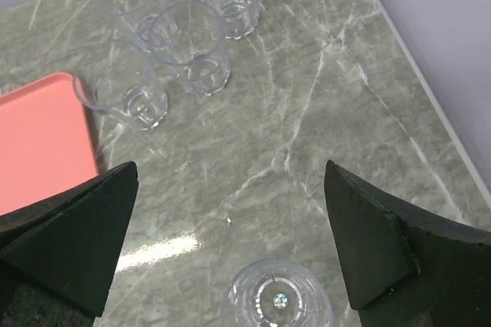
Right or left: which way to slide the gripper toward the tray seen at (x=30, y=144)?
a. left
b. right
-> a. left
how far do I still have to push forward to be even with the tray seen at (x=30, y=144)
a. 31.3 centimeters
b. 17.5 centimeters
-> b. 17.5 centimeters
